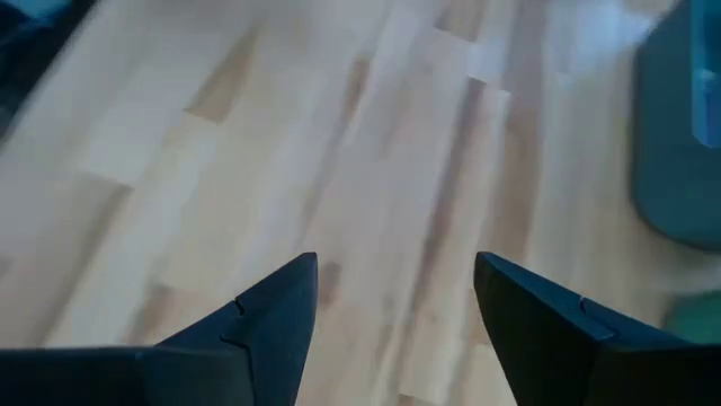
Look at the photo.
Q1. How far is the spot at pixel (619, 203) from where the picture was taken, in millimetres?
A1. 337

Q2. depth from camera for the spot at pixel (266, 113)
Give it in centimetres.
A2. 30.0

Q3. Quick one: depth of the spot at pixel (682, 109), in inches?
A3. 11.8

